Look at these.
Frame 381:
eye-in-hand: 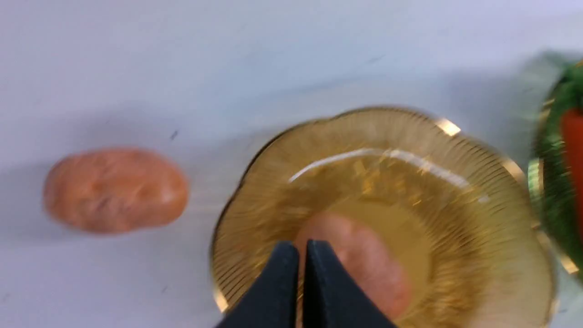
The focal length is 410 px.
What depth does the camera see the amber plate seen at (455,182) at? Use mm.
327
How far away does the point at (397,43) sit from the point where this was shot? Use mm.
351
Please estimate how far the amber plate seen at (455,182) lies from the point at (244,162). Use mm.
168
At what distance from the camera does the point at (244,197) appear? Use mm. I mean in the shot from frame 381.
293
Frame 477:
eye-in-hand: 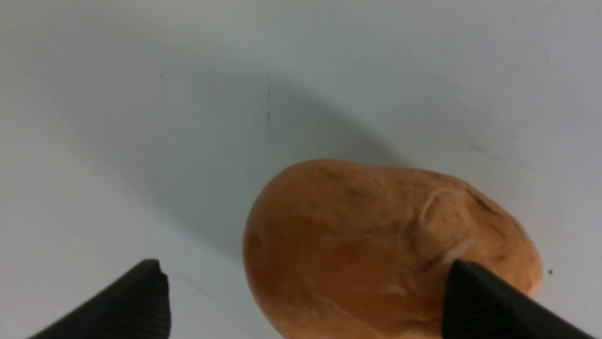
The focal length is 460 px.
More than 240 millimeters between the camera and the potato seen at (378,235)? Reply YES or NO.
NO
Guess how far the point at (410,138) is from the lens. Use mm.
181
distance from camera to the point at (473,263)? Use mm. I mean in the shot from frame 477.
113
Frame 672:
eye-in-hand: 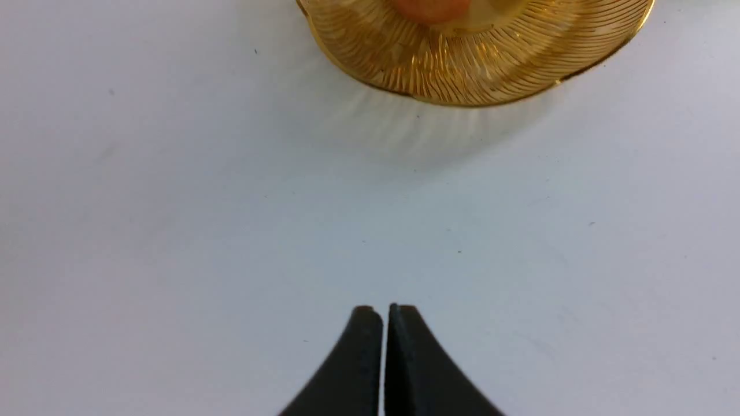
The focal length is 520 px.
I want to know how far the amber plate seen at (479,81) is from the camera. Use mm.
344
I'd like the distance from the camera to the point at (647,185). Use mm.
349
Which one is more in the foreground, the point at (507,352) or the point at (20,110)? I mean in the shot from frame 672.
point at (507,352)
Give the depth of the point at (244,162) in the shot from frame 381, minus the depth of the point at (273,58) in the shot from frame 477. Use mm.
144
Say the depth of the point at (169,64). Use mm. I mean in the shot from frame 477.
188
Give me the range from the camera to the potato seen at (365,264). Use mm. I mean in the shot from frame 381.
269
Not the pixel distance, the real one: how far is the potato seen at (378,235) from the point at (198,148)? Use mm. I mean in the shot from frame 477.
94
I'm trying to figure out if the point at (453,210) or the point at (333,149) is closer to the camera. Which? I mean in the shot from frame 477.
point at (453,210)
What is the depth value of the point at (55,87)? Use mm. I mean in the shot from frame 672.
404
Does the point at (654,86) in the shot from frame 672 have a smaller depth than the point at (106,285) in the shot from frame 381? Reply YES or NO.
NO
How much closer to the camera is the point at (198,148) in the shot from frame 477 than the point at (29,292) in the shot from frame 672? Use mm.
186
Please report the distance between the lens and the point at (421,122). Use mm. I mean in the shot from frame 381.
314
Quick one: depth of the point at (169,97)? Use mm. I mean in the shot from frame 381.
322
